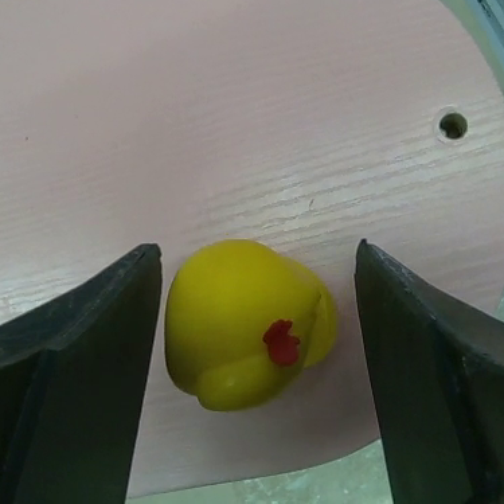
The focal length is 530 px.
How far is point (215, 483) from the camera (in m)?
0.157
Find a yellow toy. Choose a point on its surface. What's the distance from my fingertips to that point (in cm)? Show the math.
Where the fingertips would meet: pixel (255, 253), depth: about 14.9 cm
Yellow toy: pixel (252, 316), depth: about 11.3 cm
Forward = object depth - fingertip depth = 11.3 - 14.9 = -3.6 cm
Right of the fingertips: about 0.0 cm
Down from the fingertips: about 0.9 cm
Total distance = sqrt(forward^2 + right^2 + down^2) = sqrt((-3.6)^2 + 0.0^2 + 0.9^2) = 3.7 cm
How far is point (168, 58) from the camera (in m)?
0.183
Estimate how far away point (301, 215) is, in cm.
16.6
